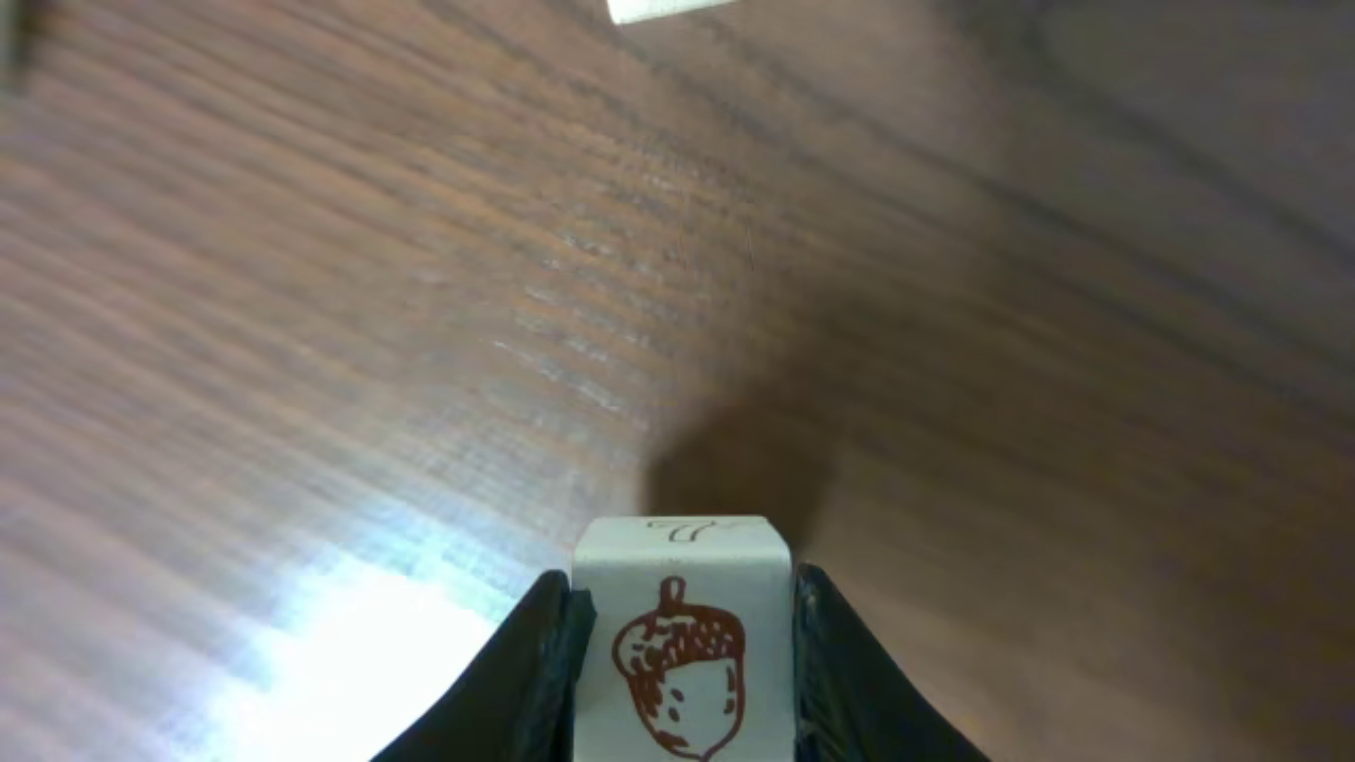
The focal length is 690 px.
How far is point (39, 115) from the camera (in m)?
0.143
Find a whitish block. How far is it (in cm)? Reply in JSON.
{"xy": [684, 697], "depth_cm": 9.1}
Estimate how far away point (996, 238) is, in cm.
13.8
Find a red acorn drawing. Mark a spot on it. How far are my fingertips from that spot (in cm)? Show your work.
Where the fingertips would meet: at (669, 630), depth ≈ 9.5 cm
Red acorn drawing: at (680, 646), depth ≈ 9.2 cm
Ahead = object depth − fingertip depth = 9.2 − 9.5 = -0.3 cm
Right of the fingertips ≈ 0.2 cm
Down from the fingertips ≈ 0.1 cm
Straight-line distance = √(ahead² + right² + down²) = √((-0.3)² + 0.2² + 0.1²) = 0.4 cm
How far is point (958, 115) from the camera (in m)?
0.139
